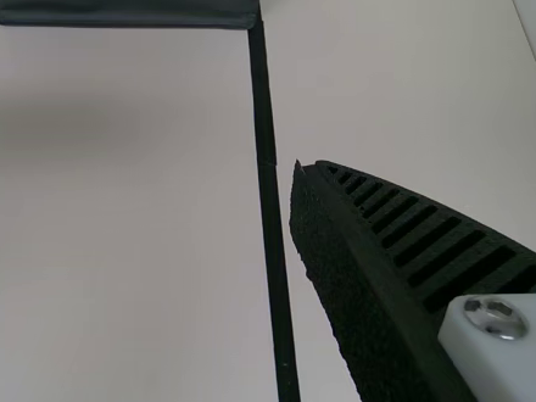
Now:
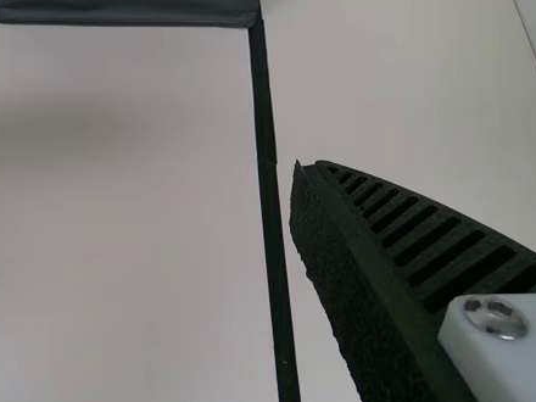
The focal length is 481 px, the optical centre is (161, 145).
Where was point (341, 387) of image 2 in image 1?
[341, 389]
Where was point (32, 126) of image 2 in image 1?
[32, 127]
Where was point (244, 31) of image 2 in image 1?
[243, 32]
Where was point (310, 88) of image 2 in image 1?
[309, 89]
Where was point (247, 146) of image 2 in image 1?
[247, 147]
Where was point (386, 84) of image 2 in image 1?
[386, 85]
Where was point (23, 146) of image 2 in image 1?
[23, 147]
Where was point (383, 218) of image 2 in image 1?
on the gripper
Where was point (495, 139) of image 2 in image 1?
[494, 140]
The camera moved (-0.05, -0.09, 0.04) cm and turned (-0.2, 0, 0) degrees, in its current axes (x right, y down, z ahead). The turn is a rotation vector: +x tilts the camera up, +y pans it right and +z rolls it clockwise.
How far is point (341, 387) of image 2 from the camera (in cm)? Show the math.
In image 1: (341, 389)
Lens distortion: small
With the camera's turn undone = (341, 389) rotated by (0.2, 0, 0) degrees = (341, 387)
Disparity in x = 341 − 341 = 0 px, too small to triangulate
Depth ≈ 38.2 cm
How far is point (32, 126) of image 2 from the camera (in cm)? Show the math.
In image 1: (32, 127)
Lens distortion: small
With the camera's turn undone = (32, 127) rotated by (0.2, 0, 0) degrees = (32, 125)
Disparity in y = 125 − 126 = -1 px, too small to triangulate
Depth ≈ 48.0 cm
